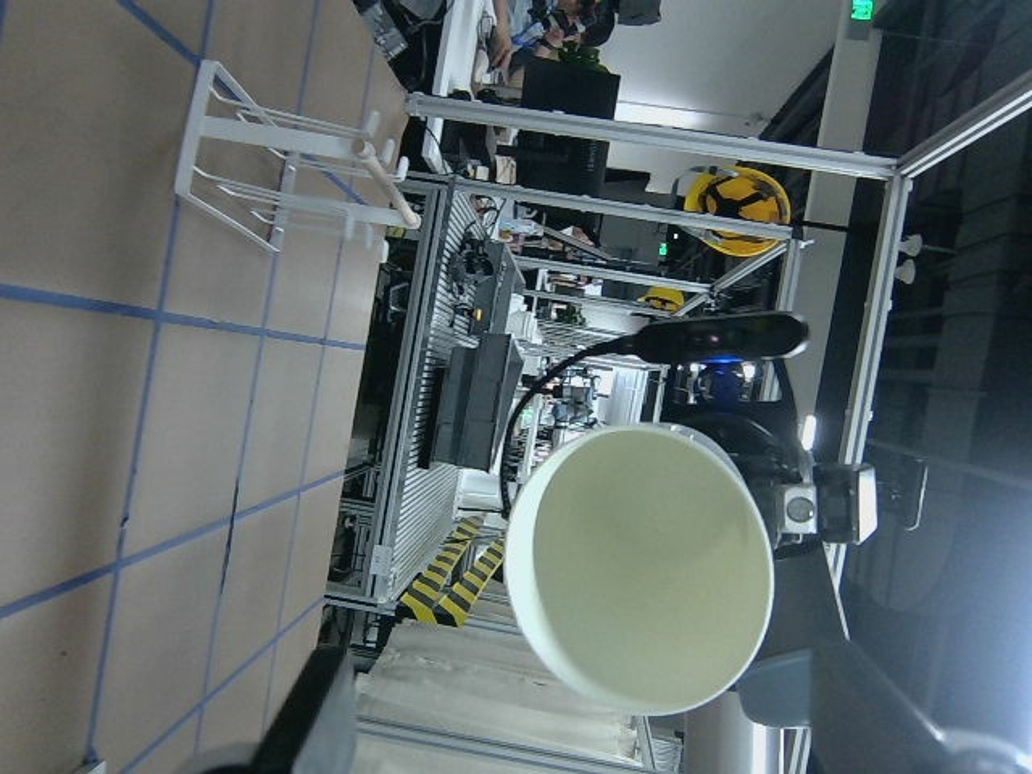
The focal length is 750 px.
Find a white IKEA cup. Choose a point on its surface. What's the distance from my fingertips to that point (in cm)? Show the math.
Where the fingertips would meet: at (578, 658), depth: about 16.0 cm
White IKEA cup: at (639, 565), depth: about 25.8 cm
Forward = object depth - fingertip depth = 25.8 - 16.0 = 9.8 cm
Right of the fingertips: about 2.8 cm
Down from the fingertips: about 0.3 cm
Total distance = sqrt(forward^2 + right^2 + down^2) = sqrt(9.8^2 + 2.8^2 + 0.3^2) = 10.2 cm
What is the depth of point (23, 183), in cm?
50.9
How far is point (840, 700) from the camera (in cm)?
13.2
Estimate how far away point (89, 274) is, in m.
0.595
